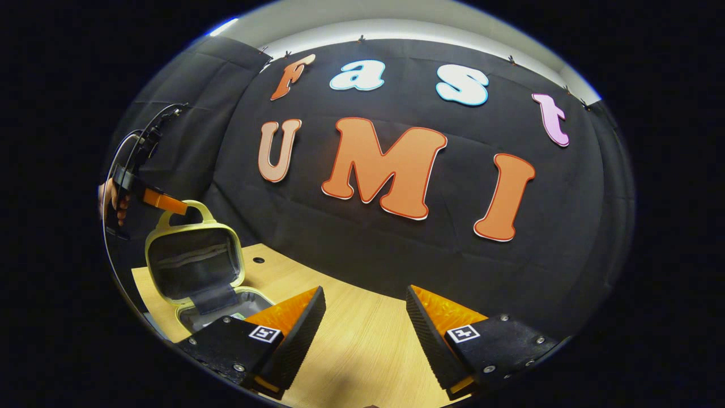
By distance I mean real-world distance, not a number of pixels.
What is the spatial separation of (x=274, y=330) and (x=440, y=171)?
542mm

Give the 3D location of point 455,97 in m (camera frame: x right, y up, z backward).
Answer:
(0.301, 0.441, -0.403)

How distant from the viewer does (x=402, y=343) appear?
43.3cm

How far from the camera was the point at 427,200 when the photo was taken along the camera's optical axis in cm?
51.4

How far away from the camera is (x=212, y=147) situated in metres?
0.71

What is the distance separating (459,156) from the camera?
45.1 centimetres

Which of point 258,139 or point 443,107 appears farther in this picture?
point 258,139

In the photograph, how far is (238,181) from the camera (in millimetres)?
799

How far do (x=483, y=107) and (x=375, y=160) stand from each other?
419 mm

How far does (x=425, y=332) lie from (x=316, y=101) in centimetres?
79.7

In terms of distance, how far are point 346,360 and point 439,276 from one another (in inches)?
16.63

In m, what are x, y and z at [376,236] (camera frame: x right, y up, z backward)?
(0.058, -0.051, -0.602)

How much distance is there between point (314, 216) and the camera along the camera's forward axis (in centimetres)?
67.0

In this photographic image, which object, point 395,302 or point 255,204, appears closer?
point 395,302

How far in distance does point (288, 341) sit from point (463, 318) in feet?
0.33

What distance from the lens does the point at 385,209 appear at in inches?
22.15

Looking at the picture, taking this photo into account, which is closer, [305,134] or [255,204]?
[305,134]

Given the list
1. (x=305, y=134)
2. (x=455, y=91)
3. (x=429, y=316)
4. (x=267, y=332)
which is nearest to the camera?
(x=267, y=332)

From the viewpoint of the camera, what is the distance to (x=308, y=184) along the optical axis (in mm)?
646

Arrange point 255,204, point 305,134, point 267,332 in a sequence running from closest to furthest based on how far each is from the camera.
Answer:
1. point 267,332
2. point 305,134
3. point 255,204

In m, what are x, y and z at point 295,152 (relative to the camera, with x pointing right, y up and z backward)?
(-0.242, 0.302, -0.640)

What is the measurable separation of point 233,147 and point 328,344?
1.10 meters

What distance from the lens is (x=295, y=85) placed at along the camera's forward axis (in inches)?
23.11
